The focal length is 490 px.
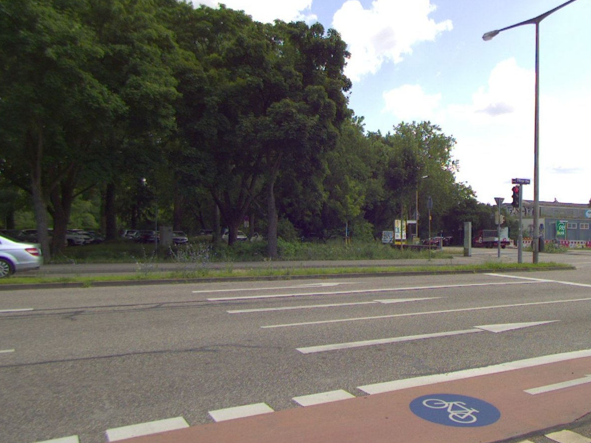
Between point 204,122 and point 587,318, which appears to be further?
point 204,122

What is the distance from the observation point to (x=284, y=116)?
22.1 m

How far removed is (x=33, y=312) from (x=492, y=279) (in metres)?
10.7

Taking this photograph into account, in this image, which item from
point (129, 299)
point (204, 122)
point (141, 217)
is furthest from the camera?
point (141, 217)

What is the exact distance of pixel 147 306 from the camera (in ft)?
29.5

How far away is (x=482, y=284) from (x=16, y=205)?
176ft

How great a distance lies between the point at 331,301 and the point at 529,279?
731cm

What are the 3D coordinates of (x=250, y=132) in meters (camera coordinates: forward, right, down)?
(23.24, -2.02, -4.00)

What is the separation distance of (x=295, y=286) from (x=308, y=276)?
7.20 feet

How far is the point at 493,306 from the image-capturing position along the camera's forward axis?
344 inches

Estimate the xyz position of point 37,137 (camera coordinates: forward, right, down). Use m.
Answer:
(20.75, -10.00, -3.15)

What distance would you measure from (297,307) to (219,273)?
193 inches

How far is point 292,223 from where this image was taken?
46985 millimetres

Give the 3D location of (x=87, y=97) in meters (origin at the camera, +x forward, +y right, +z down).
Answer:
(19.37, -7.60, -4.42)

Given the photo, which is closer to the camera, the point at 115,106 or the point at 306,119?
the point at 115,106

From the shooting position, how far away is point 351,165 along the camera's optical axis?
62.2 meters

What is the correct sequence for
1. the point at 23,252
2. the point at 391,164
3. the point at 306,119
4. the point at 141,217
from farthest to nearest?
the point at 141,217 → the point at 391,164 → the point at 306,119 → the point at 23,252

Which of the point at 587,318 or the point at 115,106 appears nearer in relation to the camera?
the point at 587,318

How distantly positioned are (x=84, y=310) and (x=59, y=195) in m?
23.8

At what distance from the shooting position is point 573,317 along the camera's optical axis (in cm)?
764

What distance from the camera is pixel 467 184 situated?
67.8 metres

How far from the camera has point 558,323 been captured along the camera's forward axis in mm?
7205

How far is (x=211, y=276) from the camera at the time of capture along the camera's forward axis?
1320cm
